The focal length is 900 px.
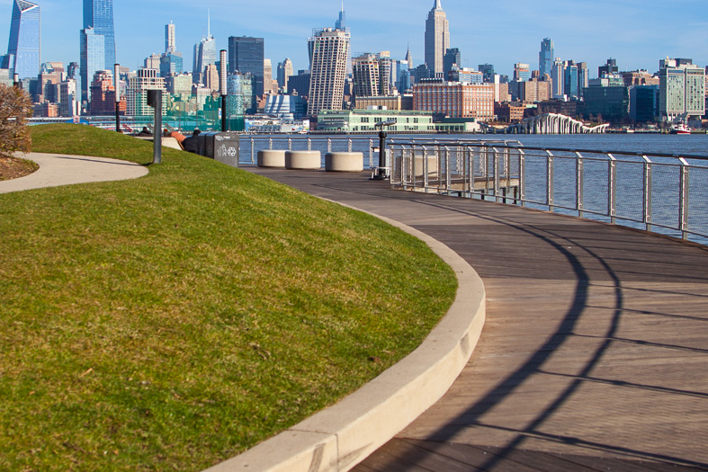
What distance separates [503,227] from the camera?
13741 millimetres

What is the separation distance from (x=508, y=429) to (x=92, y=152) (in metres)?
17.4

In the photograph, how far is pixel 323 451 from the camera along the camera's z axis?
4.13 meters

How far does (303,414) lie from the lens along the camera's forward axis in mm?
4612

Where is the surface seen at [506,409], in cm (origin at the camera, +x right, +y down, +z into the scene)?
(88, 101, 531)

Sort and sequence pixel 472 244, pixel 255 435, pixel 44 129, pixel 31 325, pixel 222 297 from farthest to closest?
pixel 44 129 > pixel 472 244 > pixel 222 297 > pixel 31 325 > pixel 255 435

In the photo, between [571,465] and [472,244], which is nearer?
[571,465]

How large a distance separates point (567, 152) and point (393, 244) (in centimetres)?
685

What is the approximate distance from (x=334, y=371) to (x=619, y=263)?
239 inches

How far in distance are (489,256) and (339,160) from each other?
1772cm

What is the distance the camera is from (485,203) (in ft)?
57.4

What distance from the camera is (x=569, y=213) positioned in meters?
16.7

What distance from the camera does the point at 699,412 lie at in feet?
17.2

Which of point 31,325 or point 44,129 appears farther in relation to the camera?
point 44,129

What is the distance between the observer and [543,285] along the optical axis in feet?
30.0

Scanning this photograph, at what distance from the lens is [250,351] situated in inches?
211

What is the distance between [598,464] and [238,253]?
3.70 m

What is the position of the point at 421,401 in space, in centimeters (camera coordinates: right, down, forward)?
(38, 95, 523)

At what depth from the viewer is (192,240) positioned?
7.38m

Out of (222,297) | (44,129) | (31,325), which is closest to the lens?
(31,325)

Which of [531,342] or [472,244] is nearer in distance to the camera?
[531,342]

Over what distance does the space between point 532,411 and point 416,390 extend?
70 cm

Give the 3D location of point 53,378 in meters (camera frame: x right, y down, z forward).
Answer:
(-1.51, 0.72, 4.46)
